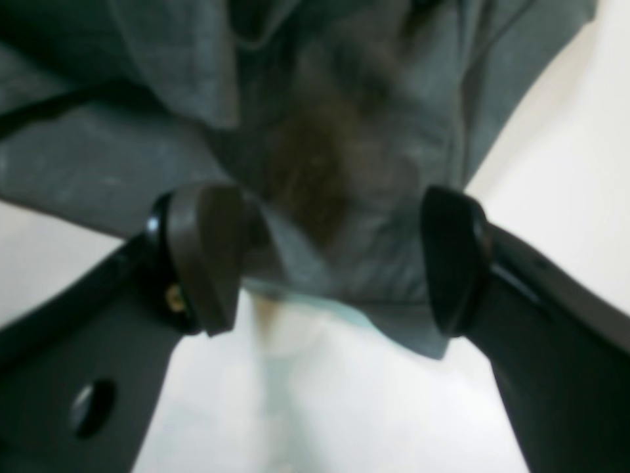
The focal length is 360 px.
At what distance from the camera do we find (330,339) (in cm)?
13.7

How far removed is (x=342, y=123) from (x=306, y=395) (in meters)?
0.100

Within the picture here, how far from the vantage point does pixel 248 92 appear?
0.370 ft

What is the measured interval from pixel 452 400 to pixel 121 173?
5.74 inches

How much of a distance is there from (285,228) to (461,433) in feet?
0.359

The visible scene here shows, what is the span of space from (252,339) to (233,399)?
0.024 metres

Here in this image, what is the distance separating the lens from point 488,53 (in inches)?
4.30

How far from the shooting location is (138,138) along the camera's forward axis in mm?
117

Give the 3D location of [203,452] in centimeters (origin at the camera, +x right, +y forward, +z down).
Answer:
(-4.3, 14.0, 8.3)

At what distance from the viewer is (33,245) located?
0.132 m

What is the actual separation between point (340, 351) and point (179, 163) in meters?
0.088

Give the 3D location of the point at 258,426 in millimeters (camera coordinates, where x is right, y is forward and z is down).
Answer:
(-21, 139, 73)

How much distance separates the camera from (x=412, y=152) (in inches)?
4.30

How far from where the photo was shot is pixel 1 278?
0.137 meters

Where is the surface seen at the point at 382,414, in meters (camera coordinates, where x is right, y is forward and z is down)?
(0.027, 0.140, 0.070)

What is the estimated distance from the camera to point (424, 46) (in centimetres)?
10.8

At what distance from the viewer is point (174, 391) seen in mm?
139

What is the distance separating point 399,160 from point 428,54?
33 mm
